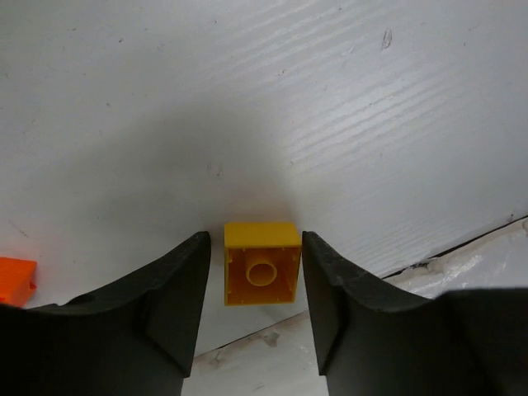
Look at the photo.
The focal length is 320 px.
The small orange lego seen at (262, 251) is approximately 31 millimetres in width.
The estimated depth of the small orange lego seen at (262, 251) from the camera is 136 millimetres.
